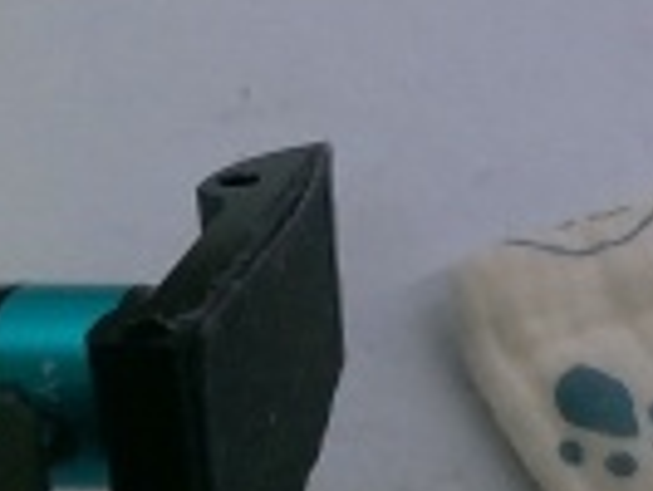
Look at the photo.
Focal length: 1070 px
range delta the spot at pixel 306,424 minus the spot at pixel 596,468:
-3.7cm
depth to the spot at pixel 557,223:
14.5cm
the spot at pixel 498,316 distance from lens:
13.8cm
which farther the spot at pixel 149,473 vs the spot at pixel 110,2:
The spot at pixel 110,2
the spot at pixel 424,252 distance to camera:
14.3cm
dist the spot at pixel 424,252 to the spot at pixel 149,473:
7.7cm
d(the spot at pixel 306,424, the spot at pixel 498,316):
5.4cm
